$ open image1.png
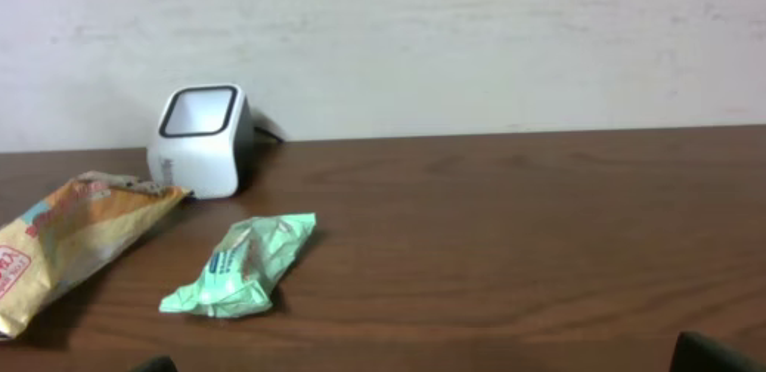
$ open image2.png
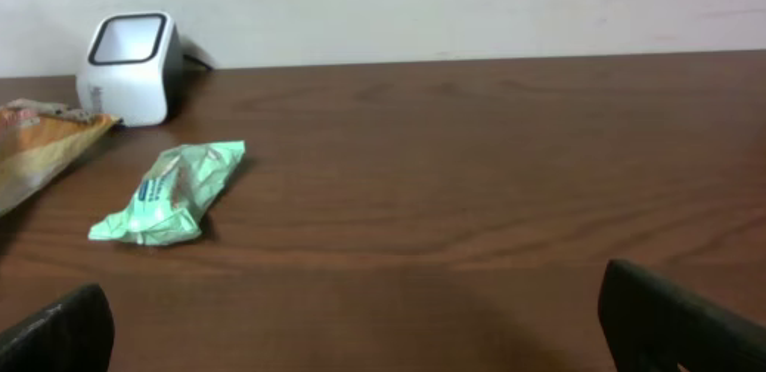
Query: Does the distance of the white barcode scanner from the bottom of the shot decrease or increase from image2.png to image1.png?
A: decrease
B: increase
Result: A
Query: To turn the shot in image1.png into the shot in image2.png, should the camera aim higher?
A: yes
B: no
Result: B
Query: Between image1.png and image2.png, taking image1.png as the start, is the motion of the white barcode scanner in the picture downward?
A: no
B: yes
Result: A
